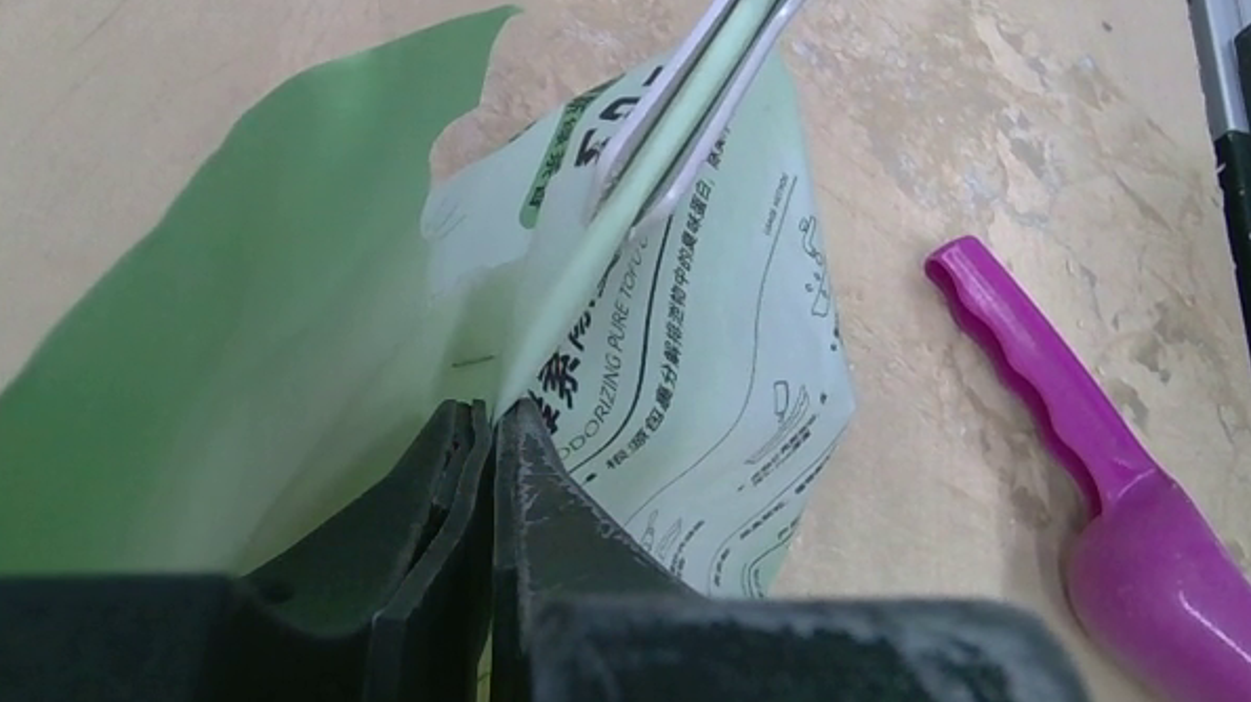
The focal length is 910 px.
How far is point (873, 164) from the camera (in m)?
0.406
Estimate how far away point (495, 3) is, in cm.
42.1
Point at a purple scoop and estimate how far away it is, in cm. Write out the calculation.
Pixel: (1167, 606)
Opposite edges: (1066, 580), (1182, 490)
Apparent span = √((1182 − 1066)² + (580 − 490)²) = 147 px
True span ≈ 4.8 cm
Distance from the camera = focal length × true span ÷ apparent span = 910 × 4.8 ÷ 147 = 29.7 cm
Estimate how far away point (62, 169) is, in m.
0.356
